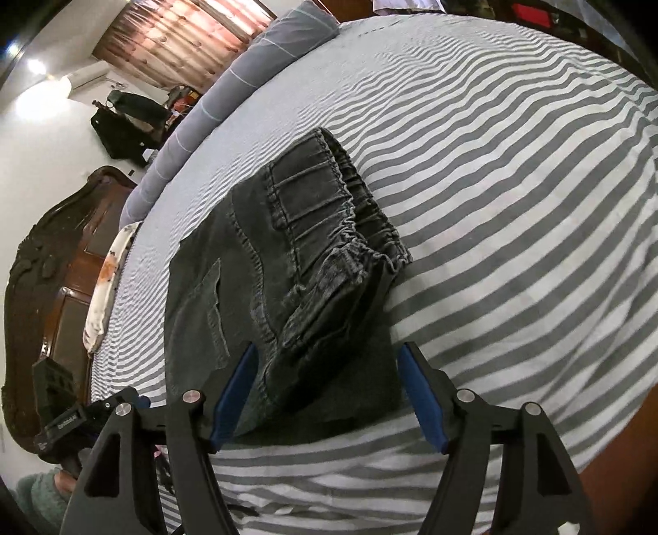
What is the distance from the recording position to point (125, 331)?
473 mm

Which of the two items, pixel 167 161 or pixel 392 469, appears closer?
pixel 392 469

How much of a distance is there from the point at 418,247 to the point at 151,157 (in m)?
2.546

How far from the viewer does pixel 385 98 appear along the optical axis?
0.213 meters

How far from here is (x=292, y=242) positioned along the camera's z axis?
14.2 cm

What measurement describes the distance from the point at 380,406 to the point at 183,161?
3.917 ft

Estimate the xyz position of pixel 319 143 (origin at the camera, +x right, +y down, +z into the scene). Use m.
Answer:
(-0.005, -0.088, 0.145)

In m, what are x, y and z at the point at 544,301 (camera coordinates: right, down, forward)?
(0.105, 0.010, 0.089)

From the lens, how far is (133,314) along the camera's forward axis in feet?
1.507

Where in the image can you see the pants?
(263, 288)

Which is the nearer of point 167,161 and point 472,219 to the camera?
point 472,219

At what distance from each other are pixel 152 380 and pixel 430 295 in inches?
14.65

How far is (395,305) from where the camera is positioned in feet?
0.431

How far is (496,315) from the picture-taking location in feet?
0.340

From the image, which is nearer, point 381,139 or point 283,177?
point 283,177

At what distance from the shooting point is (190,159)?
34.10 inches

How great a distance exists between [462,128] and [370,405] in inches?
7.79

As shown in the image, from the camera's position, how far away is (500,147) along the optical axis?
0.399 feet
